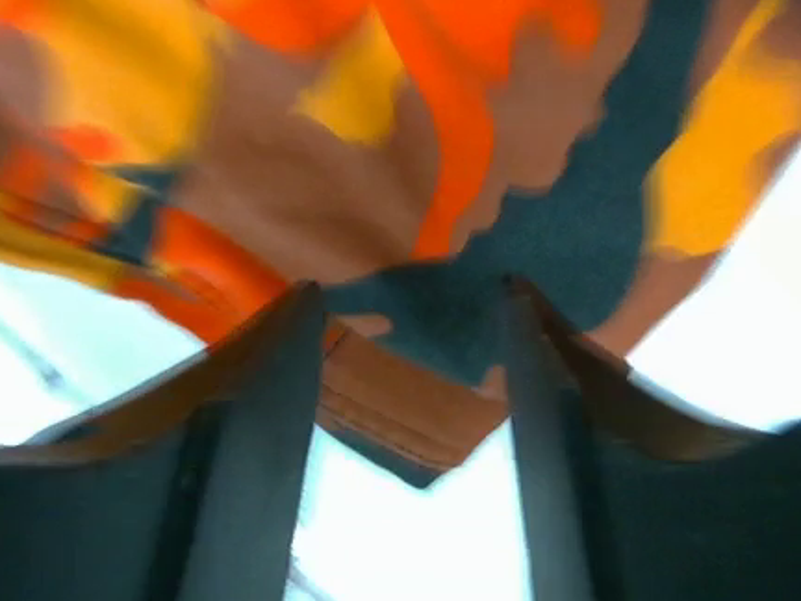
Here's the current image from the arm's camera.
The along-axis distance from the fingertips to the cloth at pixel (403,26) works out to 0.064 meters.
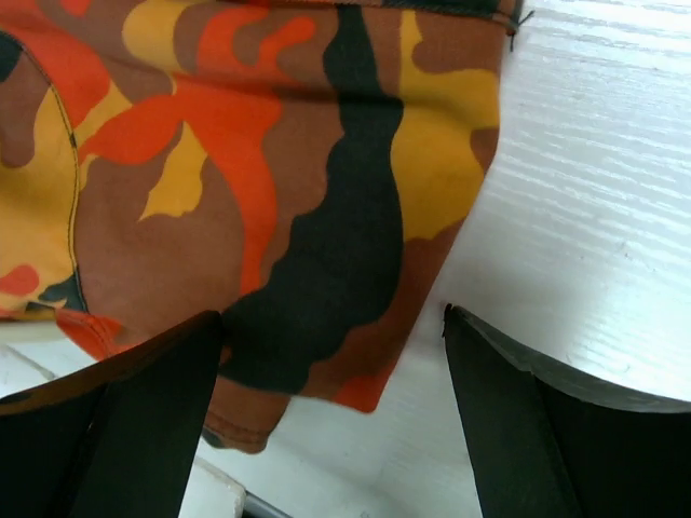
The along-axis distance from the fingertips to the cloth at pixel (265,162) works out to 0.038 meters.
